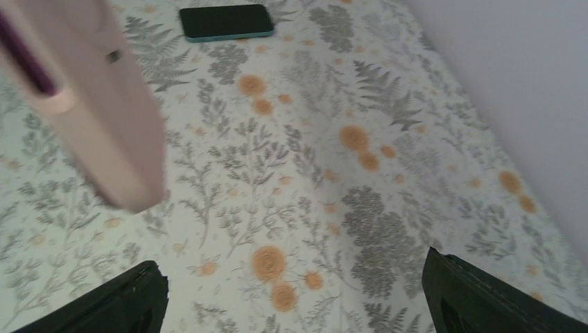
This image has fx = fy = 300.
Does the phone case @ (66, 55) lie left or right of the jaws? left
